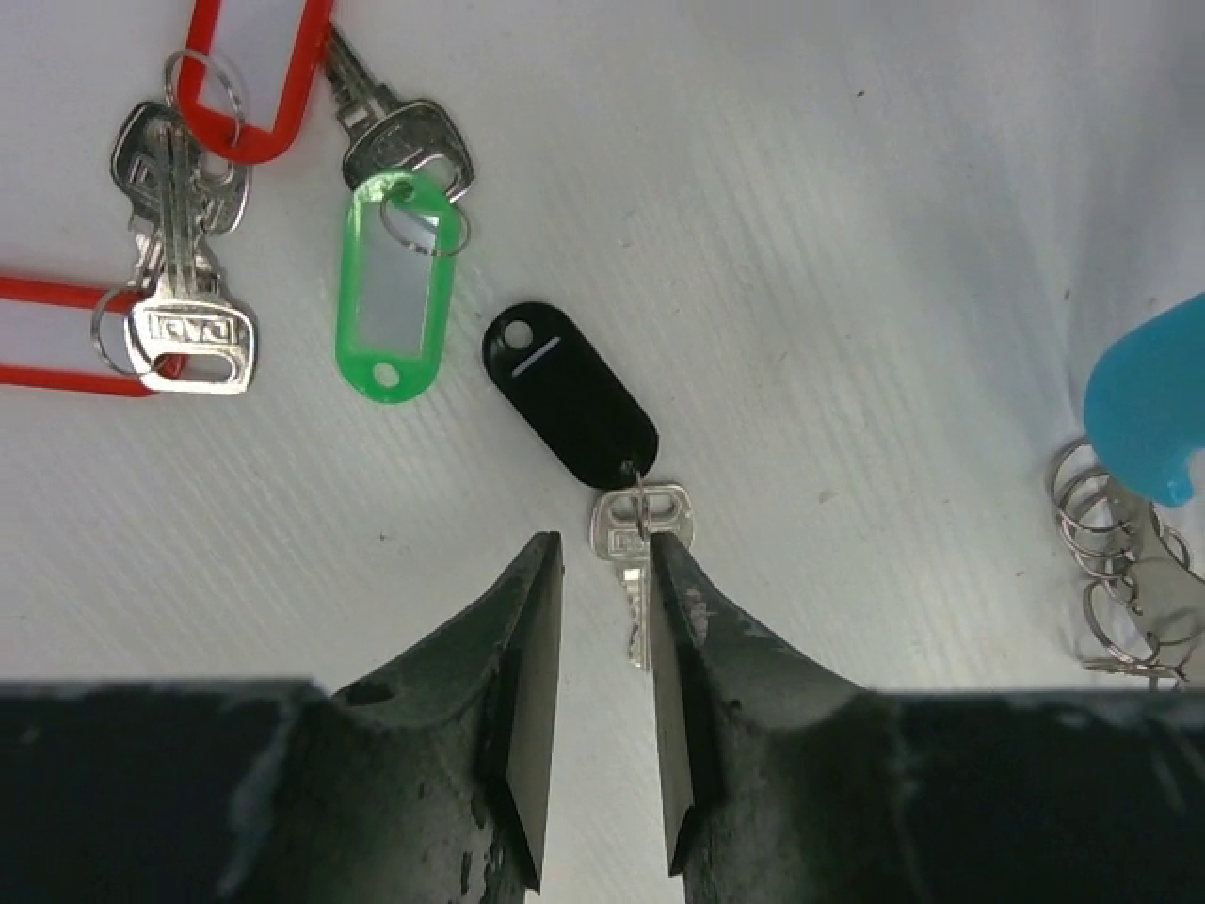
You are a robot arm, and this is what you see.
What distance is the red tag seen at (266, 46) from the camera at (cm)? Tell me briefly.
Depth: 13.3 centimeters.
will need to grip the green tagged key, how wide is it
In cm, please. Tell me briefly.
Somewhere near 2.2 centimeters.
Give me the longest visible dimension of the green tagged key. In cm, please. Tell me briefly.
4.8 centimeters, roughly.
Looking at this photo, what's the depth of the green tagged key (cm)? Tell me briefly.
Approximately 14.8 centimeters.
